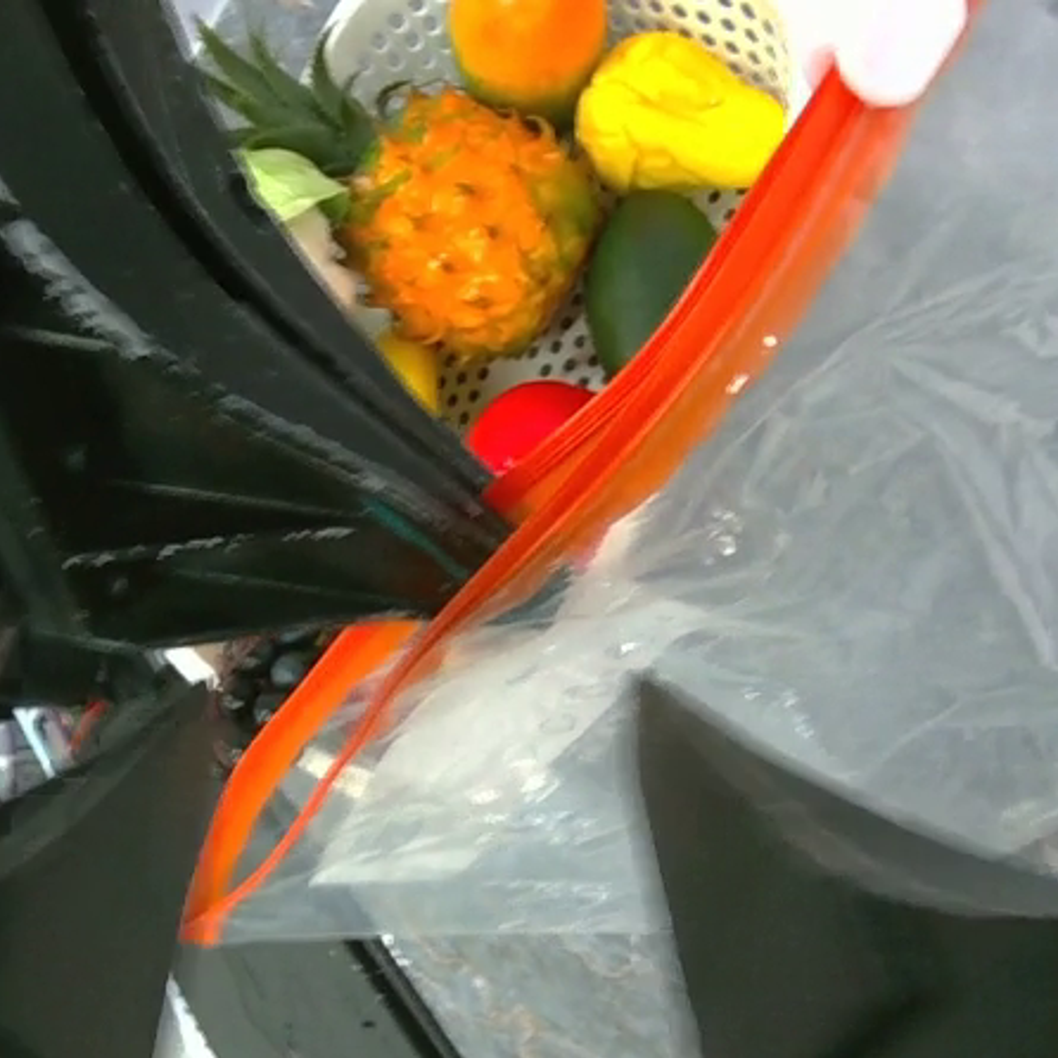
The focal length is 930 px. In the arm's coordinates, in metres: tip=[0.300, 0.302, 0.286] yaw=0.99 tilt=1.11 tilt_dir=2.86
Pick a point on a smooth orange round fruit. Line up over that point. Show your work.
Smooth orange round fruit: at (527, 53)
Where the gripper would land: (770, 713)
Gap right in the picture ≈ -0.053 m
Gap up in the picture ≈ 0.254 m
Picture right, in the arm's axes = (cos(yaw), sin(yaw)) = (cos(0.99), sin(0.99)) = (0.549, 0.836)
Picture up, in the arm's axes = (-sin(yaw), cos(yaw)) = (-0.836, 0.549)
Move = gap right × picture right + gap up × picture up = -0.053 × (0.549, 0.836) + 0.254 × (-0.836, 0.549) = (-0.241, 0.095) m
New position = tip + move = (0.300, 0.302) + (-0.241, 0.095) = (0.059, 0.397) m
Distance to move = √((-0.241)² + 0.095²) = 0.259 m
Lined up before the move (within 0.02 m)? 0.259 ≥ 0.02, so no
